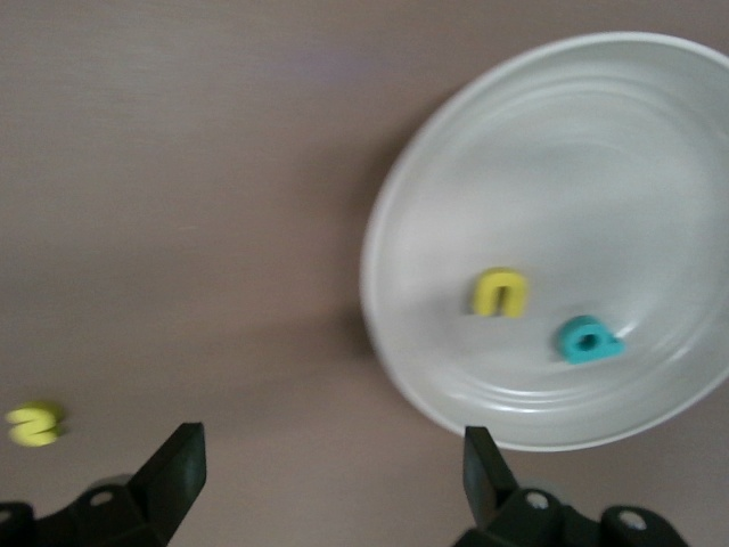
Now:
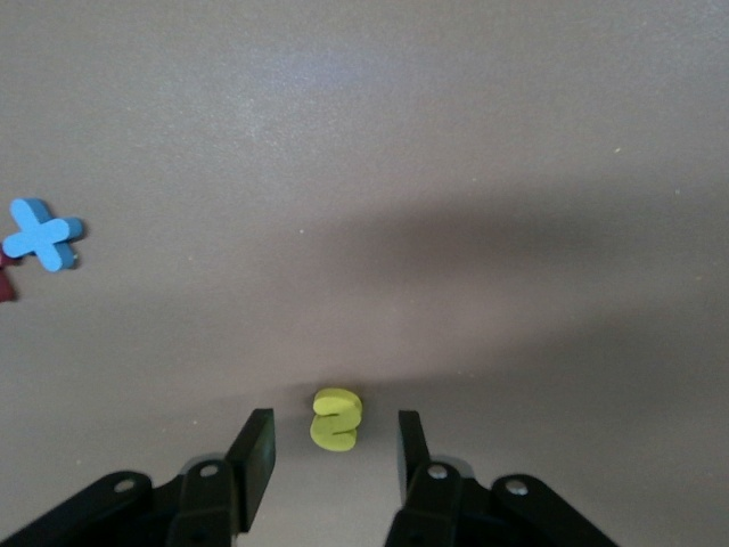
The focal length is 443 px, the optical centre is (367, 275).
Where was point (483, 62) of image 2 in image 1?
[54, 168]
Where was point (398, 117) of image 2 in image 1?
[1, 210]
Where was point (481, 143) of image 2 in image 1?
[71, 226]
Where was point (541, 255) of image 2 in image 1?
[140, 303]
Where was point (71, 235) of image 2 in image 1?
out of view
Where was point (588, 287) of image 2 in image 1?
[180, 323]
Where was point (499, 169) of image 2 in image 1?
[90, 244]
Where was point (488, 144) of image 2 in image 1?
[76, 227]
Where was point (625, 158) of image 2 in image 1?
[180, 233]
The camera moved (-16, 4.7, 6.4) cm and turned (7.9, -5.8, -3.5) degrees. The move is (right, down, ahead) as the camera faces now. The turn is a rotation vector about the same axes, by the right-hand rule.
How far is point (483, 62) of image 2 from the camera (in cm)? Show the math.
In image 1: (54, 168)
Lens distortion: small
With the camera's turn undone = (54, 168) rotated by (-7.9, 5.8, 3.5) degrees = (128, 220)
Parallax in x = 128 - 483 = -355 px
Pixels from centre = 128 - 367 = -239 px
Depth = (focal length * move right - pixels from centre * move ahead) / parallax = (443 * (-16) - (-239) * 6.4) / (-355) = (-7088 - (-1529.6)) / (-355) = -5558.4 / (-355) = 15.7 cm
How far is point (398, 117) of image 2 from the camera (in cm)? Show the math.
In image 1: (1, 210)
Lens distortion: small
With the camera's turn undone = (1, 210) rotated by (-7.9, 5.8, 3.5) degrees = (77, 255)
Parallax in x = 77 - 398 = -321 px
Pixels from centre = 77 - 367 = -290 px
Depth = (focal length * move right - pixels from centre * move ahead) / parallax = (443 * (-16) - (-290) * 6.4) / (-321) = (-7088 - (-1856)) / (-321) = -5232 / (-321) = 16.3 cm
